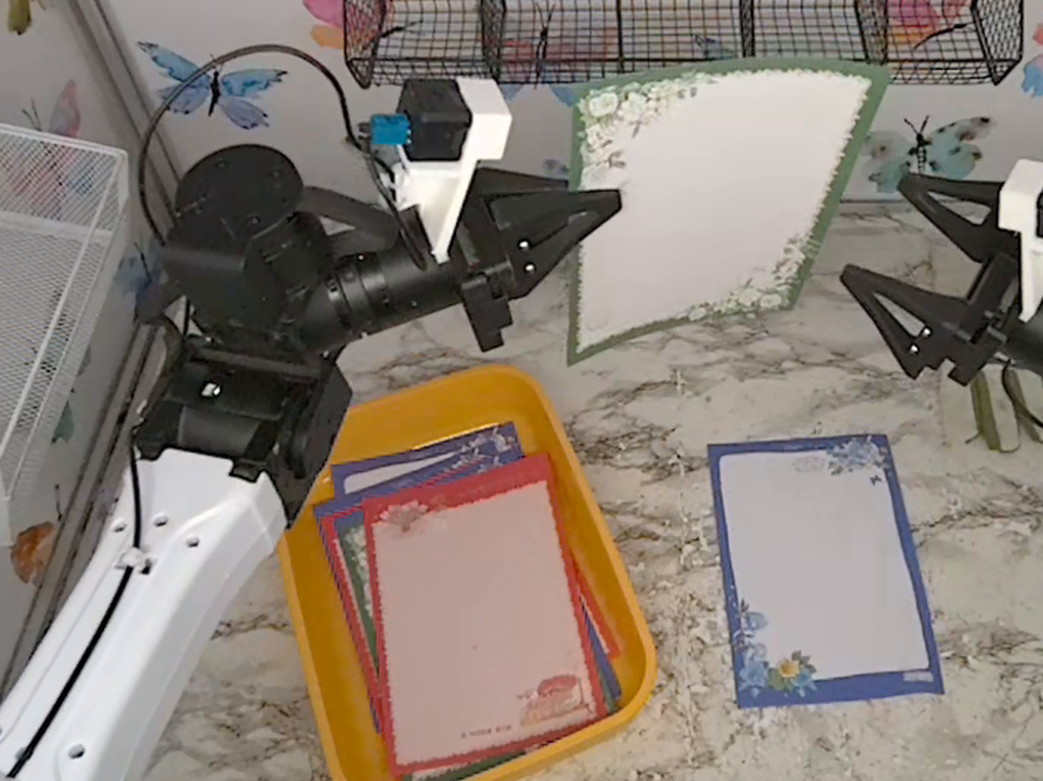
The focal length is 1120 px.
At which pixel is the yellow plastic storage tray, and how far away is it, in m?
(480, 401), 0.999 m
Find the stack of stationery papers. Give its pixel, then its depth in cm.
(458, 573), 129.5 cm
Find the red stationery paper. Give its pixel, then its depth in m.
(465, 570), 1.301 m
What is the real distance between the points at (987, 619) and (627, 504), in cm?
32.1
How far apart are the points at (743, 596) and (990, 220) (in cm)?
40.4
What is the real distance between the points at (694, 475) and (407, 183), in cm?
54.1
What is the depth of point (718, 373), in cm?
109.4
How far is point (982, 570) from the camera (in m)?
0.96
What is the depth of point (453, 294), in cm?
59.2
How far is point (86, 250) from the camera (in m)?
0.72
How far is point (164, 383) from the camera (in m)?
0.56
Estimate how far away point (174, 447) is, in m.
0.52
